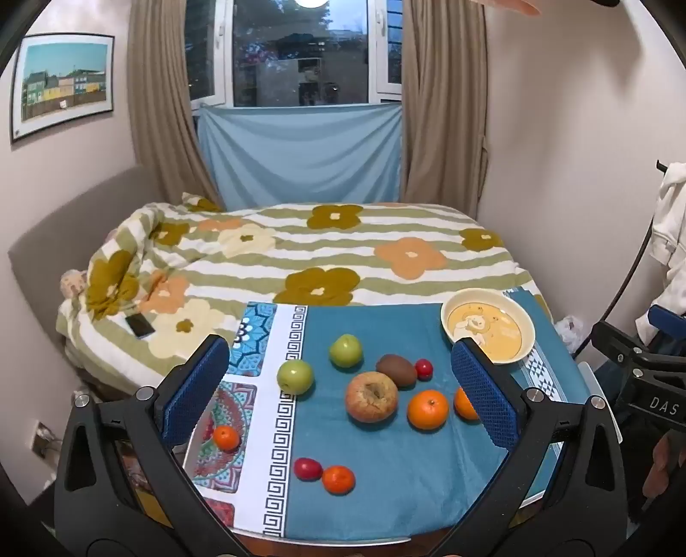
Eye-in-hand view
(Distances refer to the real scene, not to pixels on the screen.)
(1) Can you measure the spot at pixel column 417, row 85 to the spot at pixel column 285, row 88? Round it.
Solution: 78 cm.
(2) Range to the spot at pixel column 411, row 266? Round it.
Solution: 97 cm.
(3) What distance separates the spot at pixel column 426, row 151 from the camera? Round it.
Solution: 140 cm.
